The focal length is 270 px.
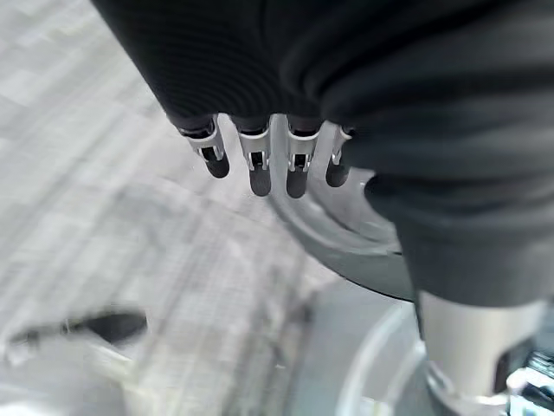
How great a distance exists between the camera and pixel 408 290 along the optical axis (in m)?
0.319

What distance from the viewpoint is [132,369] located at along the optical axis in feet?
1.479

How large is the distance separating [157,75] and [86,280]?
518mm

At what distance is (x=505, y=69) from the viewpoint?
1.60 inches

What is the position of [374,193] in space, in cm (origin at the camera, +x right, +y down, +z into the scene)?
(2.4, -0.8, 7.0)

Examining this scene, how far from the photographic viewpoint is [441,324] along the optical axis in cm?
7.3

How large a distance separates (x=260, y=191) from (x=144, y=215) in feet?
1.462

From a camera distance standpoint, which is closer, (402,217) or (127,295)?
(402,217)

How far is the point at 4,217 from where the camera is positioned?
0.451 meters

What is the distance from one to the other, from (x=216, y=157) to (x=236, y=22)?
107mm

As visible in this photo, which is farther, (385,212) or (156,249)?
(156,249)

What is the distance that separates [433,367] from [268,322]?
1.767 ft

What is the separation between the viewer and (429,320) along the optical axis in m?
0.076

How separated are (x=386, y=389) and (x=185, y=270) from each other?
40.3 centimetres

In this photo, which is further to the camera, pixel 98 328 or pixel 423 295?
pixel 98 328

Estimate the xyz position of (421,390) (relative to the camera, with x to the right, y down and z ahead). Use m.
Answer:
(0.166, 0.198, 0.318)

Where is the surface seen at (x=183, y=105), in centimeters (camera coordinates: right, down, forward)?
(-3.1, -3.8, 8.5)

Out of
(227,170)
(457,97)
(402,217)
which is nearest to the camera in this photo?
(457,97)

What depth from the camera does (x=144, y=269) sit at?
0.513m

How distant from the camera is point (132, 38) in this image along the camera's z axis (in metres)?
0.062

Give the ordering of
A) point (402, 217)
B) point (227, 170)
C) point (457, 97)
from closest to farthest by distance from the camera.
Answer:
point (457, 97), point (402, 217), point (227, 170)

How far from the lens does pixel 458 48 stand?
41 millimetres
